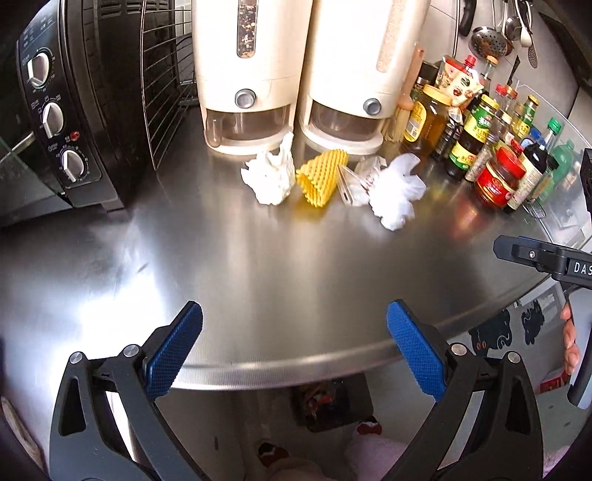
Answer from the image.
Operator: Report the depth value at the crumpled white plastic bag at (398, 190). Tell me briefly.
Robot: Looks like 24.3cm.
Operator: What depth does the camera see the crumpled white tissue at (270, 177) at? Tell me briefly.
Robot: Approximately 23.4cm.
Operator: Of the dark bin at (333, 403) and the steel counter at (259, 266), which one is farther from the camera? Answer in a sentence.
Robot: The dark bin is the more distant one.
